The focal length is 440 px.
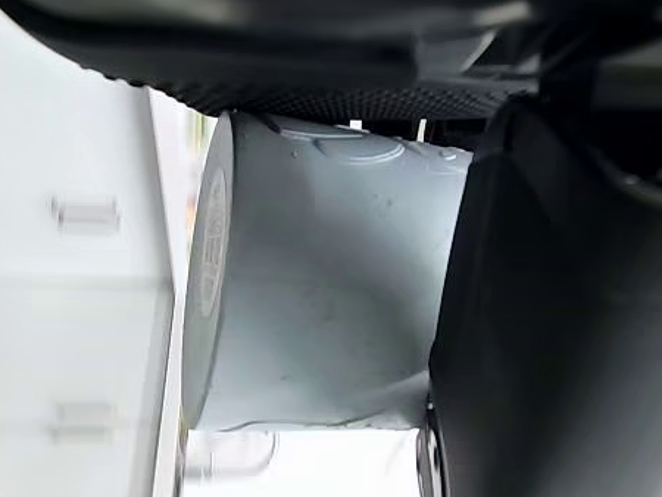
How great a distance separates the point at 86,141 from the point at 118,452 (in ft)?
2.483

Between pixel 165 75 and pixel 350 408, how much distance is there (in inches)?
2.35

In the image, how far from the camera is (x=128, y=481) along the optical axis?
3.554 feet

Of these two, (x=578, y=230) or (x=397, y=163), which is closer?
(x=578, y=230)

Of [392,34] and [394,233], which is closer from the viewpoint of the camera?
[392,34]

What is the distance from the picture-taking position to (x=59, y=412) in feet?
3.674

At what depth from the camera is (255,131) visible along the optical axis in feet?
0.251

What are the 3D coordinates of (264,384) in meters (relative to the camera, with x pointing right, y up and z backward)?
(-0.011, -0.023, -0.074)

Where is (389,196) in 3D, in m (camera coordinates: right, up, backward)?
(0.010, 0.009, -0.077)

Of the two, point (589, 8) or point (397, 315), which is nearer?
point (589, 8)

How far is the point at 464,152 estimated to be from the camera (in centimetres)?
8.6

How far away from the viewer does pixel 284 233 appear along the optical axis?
0.072 meters

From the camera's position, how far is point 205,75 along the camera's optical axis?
0.060 metres

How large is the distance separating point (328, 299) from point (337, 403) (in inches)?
0.72

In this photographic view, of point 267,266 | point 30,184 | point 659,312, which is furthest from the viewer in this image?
point 30,184

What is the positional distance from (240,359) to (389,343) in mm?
25

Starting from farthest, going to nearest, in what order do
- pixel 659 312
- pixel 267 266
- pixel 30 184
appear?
pixel 30 184, pixel 267 266, pixel 659 312

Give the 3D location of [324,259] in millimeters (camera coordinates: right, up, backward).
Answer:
(-1, -2, -73)

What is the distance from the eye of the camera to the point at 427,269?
7.7 cm

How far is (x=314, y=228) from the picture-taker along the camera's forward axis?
0.074 m

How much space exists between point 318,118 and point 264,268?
1.24 inches

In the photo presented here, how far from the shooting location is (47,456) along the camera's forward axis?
1067 mm
